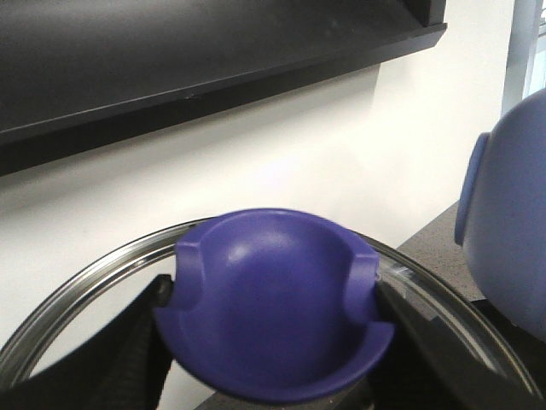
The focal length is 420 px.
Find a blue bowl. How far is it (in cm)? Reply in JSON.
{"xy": [270, 318], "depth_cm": 11.1}
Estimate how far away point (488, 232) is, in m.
0.219
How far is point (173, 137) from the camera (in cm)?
33.8
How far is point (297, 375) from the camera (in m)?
0.098
